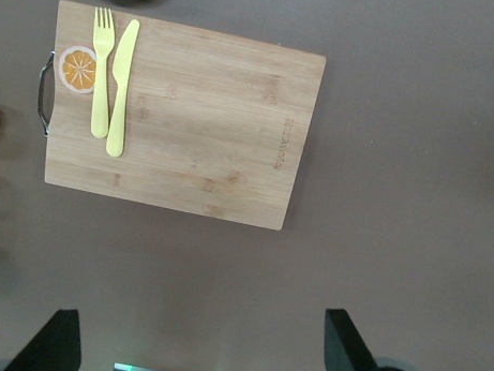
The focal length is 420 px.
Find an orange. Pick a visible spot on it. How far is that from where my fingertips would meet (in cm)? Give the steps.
Where the fingertips would meet: at (203, 318), depth ≈ 16.4 cm
Orange: at (77, 59), depth ≈ 50.9 cm
Ahead = object depth - fingertip depth = 50.9 - 16.4 = 34.5 cm
Right of the fingertips ≈ -17.7 cm
Down from the fingertips ≈ -18.7 cm
Straight-line distance = sqrt(ahead^2 + right^2 + down^2) = sqrt(34.5^2 + (-17.7)^2 + (-18.7)^2) = 43.0 cm
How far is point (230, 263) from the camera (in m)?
0.599
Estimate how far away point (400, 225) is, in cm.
57.7
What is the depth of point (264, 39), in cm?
50.9
